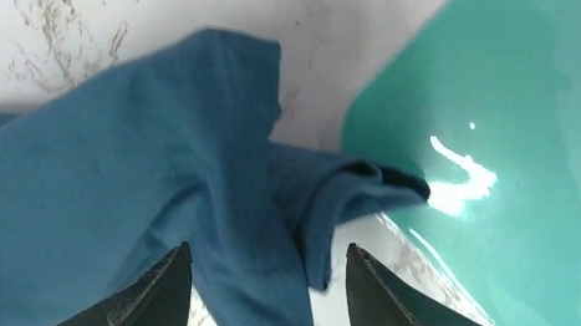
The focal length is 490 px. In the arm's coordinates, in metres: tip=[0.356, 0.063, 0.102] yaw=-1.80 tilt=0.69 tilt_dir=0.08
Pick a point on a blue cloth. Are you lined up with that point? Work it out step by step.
Blue cloth: pixel (25, 217)
Where the gripper would land, going straight down: (292, 224)
Offset right in the image ≈ -0.129 m
Offset up in the image ≈ -0.006 m
Image right, in the arm's axes = (cos(yaw), sin(yaw)) = (cos(-1.80), sin(-1.80)) = (-0.227, -0.974)
Image up, in the arm's axes = (-sin(yaw), cos(yaw)) = (0.974, -0.227)
Move = offset right · image right + offset up · image up = -0.129 · (-0.227, -0.974) + (-0.006) · (0.974, -0.227) = (0.023, 0.127) m
New position = tip + move = (0.356, 0.063) + (0.023, 0.127) = (0.379, 0.190) m
Length of the move = √(0.023² + 0.127²) = 0.129 m
Lined up (within 0.02 m)? 0.129 ≥ 0.02, so no
